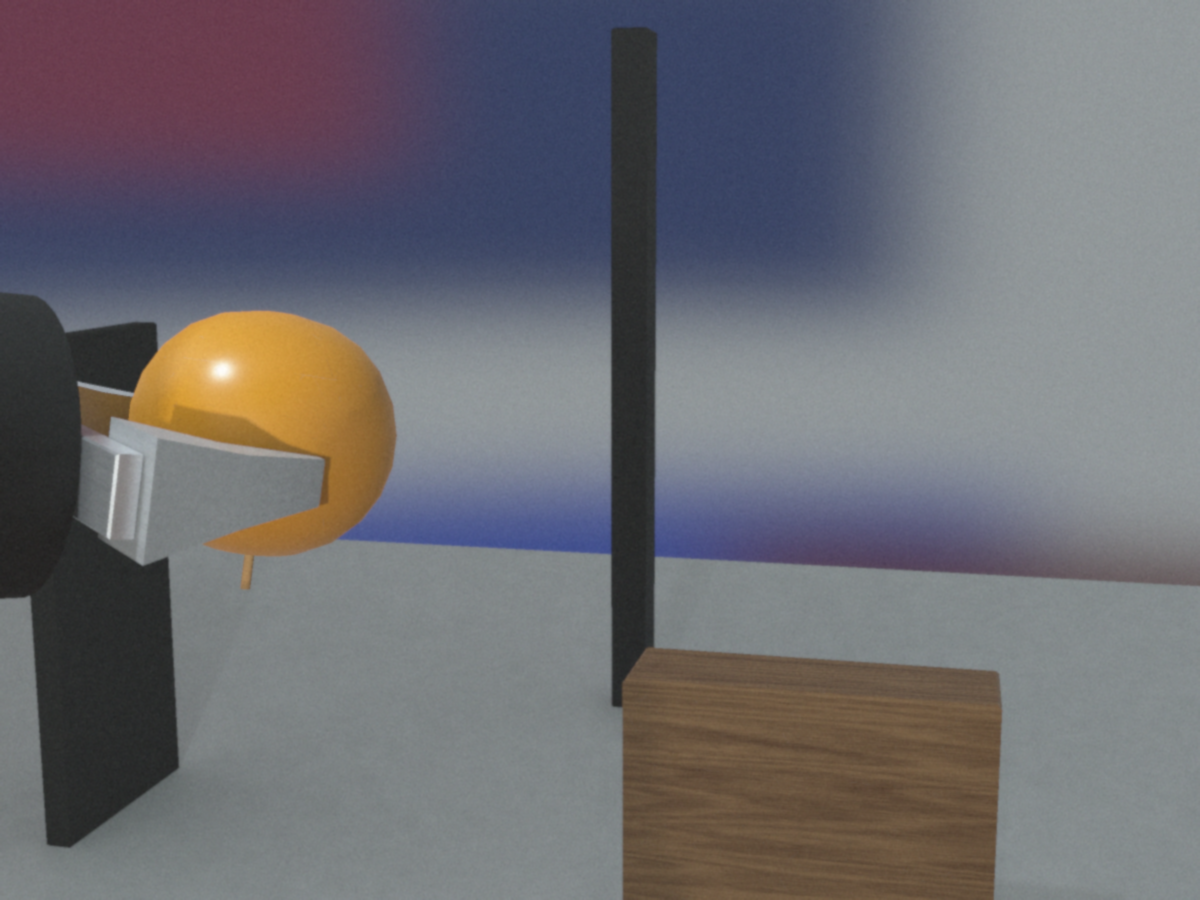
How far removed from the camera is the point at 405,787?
2796mm

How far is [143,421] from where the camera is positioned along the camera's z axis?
0.357 metres

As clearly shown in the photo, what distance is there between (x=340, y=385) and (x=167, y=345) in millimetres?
45

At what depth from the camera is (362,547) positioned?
15.439 feet

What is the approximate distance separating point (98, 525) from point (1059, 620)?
150.74 inches

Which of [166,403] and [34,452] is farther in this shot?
[166,403]

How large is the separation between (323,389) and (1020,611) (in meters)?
3.828

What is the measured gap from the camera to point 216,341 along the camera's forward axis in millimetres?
355

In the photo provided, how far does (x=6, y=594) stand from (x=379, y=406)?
95 millimetres

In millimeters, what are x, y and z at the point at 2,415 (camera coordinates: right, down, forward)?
(-121, -7, 304)

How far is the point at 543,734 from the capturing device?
307.0 cm

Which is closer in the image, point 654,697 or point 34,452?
point 34,452

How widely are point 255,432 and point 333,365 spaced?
2.6 cm

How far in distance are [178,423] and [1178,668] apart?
3495mm

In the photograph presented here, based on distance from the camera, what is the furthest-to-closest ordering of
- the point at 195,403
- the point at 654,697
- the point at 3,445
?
the point at 654,697
the point at 195,403
the point at 3,445

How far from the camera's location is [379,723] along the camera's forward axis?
10.287 feet

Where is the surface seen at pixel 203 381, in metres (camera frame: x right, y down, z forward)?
(-0.092, -0.016, 0.349)

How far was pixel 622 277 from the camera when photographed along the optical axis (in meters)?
3.074

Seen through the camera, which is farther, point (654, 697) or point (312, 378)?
point (654, 697)

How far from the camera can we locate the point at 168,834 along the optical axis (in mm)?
2592

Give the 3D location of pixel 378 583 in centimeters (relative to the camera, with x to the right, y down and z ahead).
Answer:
(-62.8, 37.9, 426.8)

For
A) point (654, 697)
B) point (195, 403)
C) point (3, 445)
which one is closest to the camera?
point (3, 445)

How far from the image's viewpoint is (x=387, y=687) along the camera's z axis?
3.365m
